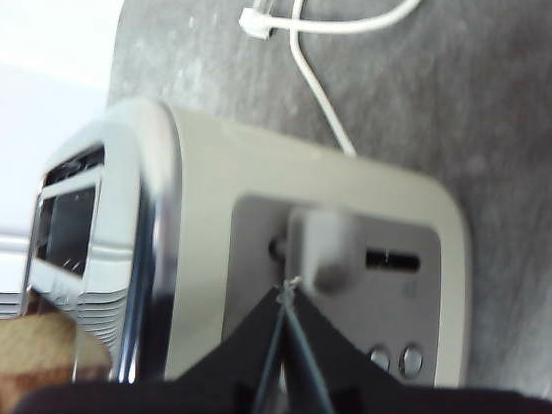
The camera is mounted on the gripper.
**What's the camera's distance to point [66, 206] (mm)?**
about 252 millimeters

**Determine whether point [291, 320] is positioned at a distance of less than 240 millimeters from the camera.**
yep

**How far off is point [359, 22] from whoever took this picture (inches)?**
about 13.9 inches

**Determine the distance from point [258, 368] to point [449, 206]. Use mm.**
about 172 millimeters

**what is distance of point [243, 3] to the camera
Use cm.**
about 52.9 centimeters

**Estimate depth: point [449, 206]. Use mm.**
about 227 millimeters

